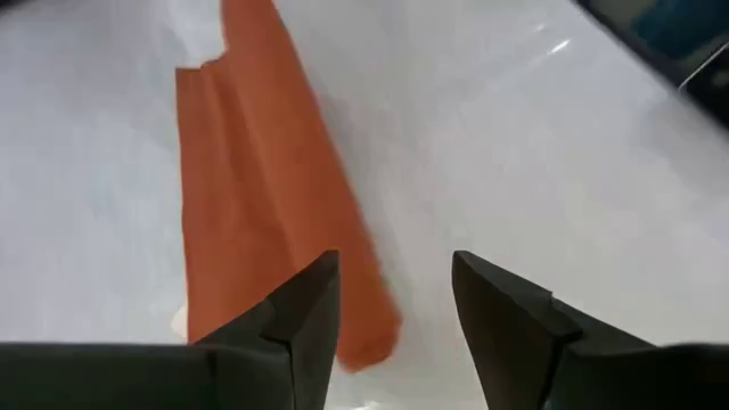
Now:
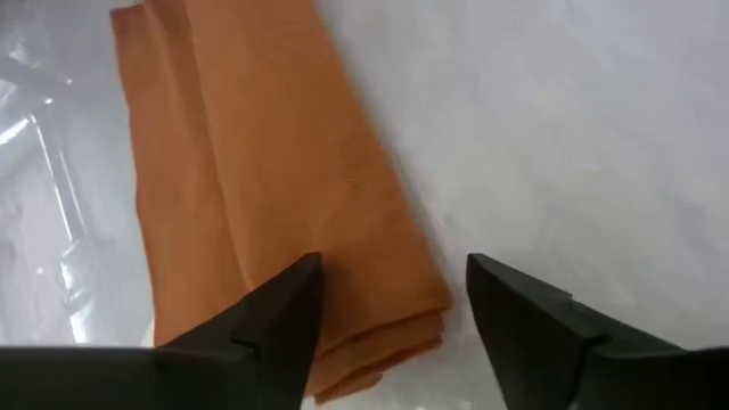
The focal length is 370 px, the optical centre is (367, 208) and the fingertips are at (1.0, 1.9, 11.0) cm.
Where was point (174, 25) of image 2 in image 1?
[226, 94]
